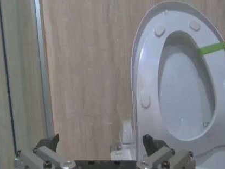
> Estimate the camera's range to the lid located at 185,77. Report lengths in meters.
0.735 meters
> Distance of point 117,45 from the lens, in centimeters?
96.4 centimeters
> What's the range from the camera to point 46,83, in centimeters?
91.8 centimeters
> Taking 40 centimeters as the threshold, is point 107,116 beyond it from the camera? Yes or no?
Yes
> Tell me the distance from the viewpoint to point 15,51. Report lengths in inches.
24.7 inches
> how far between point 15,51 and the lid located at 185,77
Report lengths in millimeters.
664 millimeters
